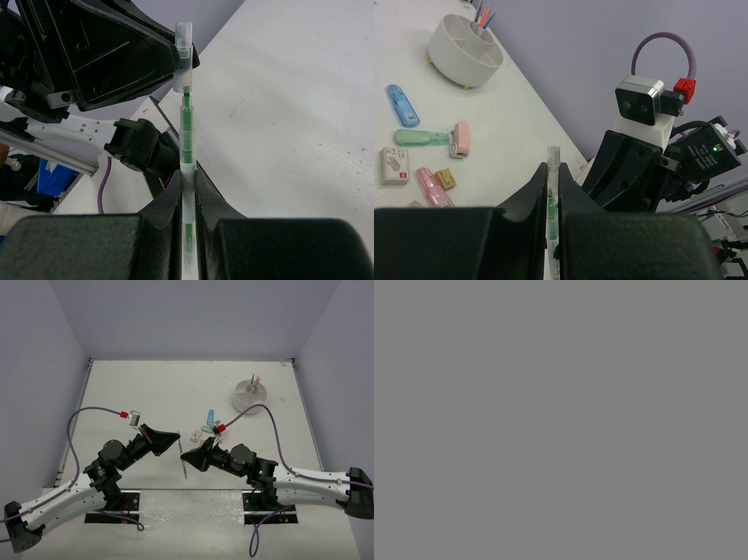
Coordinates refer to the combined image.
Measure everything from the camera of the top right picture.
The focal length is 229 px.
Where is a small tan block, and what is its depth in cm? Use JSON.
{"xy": [446, 179], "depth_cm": 37.2}
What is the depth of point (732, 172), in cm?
67.2
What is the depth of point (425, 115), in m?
0.420
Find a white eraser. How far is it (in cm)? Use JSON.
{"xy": [394, 166], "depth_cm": 31.9}
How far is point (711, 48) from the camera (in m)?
0.606
